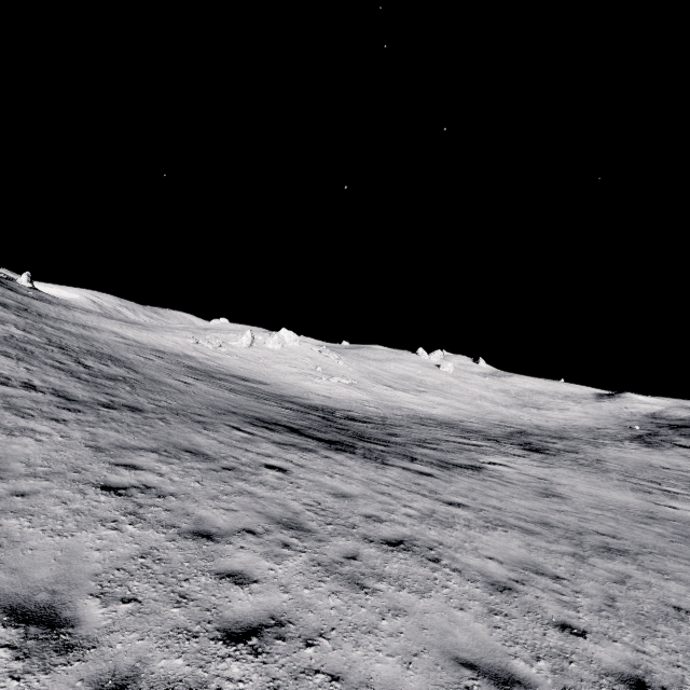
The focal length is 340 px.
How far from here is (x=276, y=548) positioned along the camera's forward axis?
6.25 meters

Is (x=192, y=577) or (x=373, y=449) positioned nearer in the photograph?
(x=192, y=577)

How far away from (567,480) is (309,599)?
18.9 metres

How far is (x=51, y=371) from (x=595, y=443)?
158 feet

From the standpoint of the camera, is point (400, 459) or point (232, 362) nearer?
point (400, 459)

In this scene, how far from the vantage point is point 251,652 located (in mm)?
4074

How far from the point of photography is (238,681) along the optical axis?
3.70 m

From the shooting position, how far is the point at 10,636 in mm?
3553

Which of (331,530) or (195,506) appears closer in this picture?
(195,506)

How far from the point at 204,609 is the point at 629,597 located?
29.5ft

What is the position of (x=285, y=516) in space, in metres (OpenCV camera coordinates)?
(-1.29, 3.70, 7.43)

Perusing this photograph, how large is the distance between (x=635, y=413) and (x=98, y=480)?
98477 millimetres

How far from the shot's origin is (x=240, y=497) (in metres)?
7.75

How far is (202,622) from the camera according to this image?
4312mm

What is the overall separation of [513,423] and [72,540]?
4775 centimetres

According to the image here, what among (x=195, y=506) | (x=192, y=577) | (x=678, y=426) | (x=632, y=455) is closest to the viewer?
(x=192, y=577)

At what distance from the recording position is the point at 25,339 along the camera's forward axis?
58.6 ft

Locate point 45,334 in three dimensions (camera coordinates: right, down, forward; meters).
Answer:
(-17.90, -0.61, 20.64)

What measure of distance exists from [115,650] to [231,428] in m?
9.30

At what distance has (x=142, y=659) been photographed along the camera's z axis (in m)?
3.68

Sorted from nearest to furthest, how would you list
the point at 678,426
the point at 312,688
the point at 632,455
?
the point at 312,688, the point at 632,455, the point at 678,426

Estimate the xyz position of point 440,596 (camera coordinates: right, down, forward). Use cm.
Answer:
(167, 442, 605)

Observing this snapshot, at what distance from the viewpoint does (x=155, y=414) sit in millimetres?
12000
